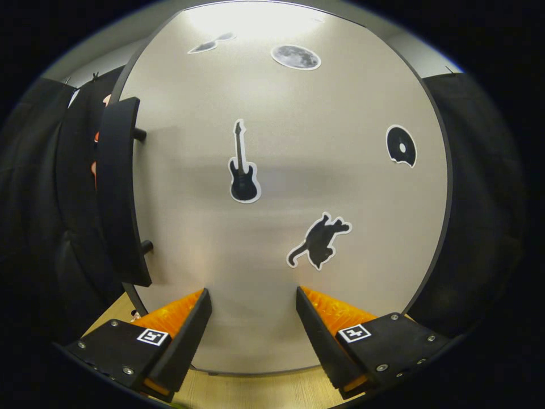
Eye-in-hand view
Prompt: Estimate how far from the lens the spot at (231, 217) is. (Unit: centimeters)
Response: Looks like 12.2 cm.

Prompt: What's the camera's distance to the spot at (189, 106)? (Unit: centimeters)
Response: Depth: 10.4 cm.

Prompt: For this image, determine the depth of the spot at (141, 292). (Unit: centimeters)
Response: Close to 12.1 cm.

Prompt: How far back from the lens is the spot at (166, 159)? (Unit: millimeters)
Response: The camera is 109 mm from the spot at (166, 159).

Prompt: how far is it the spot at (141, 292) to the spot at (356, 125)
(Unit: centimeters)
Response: Close to 26.0 cm.

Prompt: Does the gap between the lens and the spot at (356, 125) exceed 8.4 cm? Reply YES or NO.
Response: YES.

